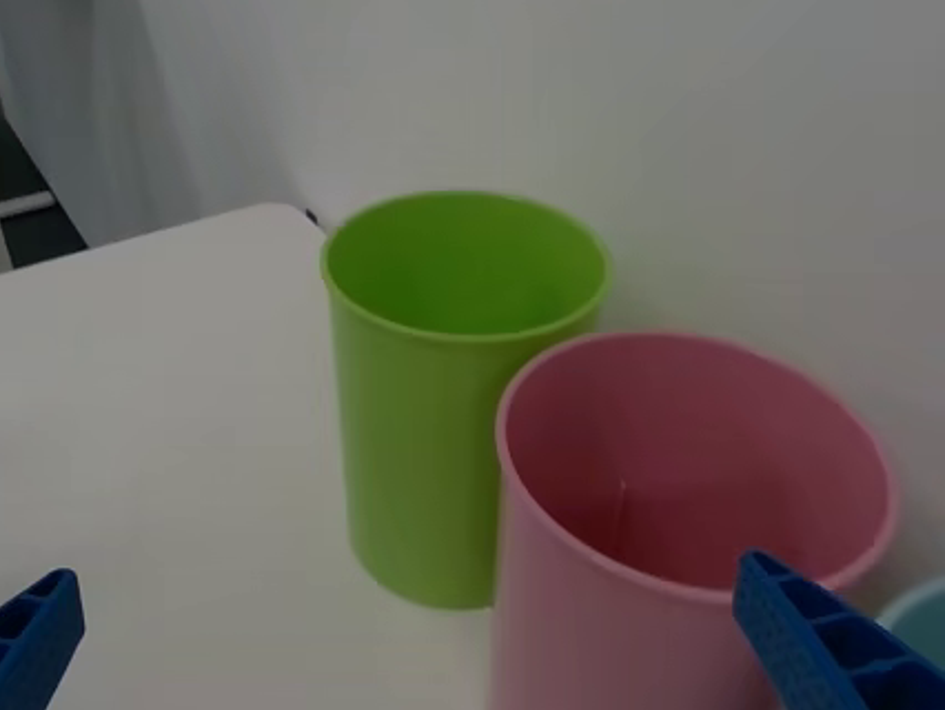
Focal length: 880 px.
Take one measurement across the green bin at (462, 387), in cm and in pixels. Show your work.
Physical size ~ 25.5 cm
Edges: (357, 556), (492, 194)
Size in the image = sqrt((492 - 357)**2 + (556 - 194)**2) = 386 px
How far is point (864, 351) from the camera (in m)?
0.452
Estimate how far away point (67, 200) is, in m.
2.507
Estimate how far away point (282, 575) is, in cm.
58.6
